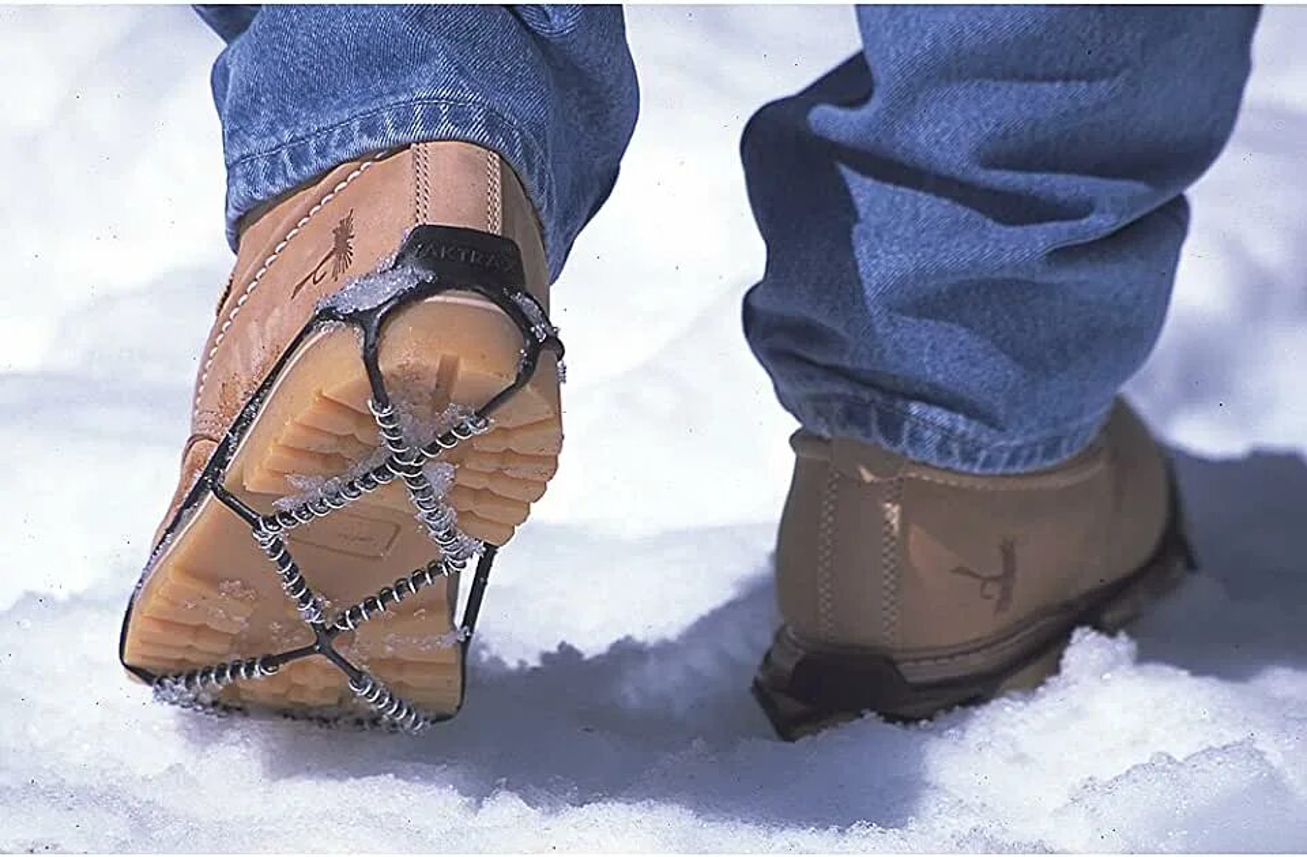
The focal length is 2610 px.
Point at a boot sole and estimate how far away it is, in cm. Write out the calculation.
Position in the image: (361, 537)
Endpoints: (149, 676), (516, 329)
Apparent size = √((516 - 149)² + (676 - 329)²) = 505 px
Actual size ≈ 19.3 cm
Distance = focal length × actual size / apparent size = 2610 × 19.3 / 505 = 99.7 cm
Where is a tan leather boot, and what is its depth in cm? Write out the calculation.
Position in the image: (357, 446)
Endpoints: (259, 703), (467, 147)
Apparent size = √((467 - 259)² + (703 - 147)²) = 594 px
Actual size ≈ 22.5 cm
Distance = focal length × actual size / apparent size = 2610 × 22.5 / 594 = 98.9 cm
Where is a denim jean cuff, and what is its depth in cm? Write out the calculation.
Position in the image: (381, 136)
Endpoints: (229, 161), (542, 147)
Apparent size = √((542 - 229)² + (161 - 147)²) = 313 px
Actual size ≈ 12.1 cm
Distance = focal length × actual size / apparent size = 2610 × 12.1 / 313 = 100.9 cm
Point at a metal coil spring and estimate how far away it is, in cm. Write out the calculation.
Position in the image: (396, 593)
Endpoints: (332, 627), (464, 560)
Apparent size = √((464 - 332)² + (627 - 560)²) = 148 px
Actual size ≈ 5.8 cm
Distance = focal length × actual size / apparent size = 2610 × 5.8 / 148 = 102.3 cm
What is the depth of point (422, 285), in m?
0.93
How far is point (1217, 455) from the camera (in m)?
1.40
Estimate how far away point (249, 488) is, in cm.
98.0
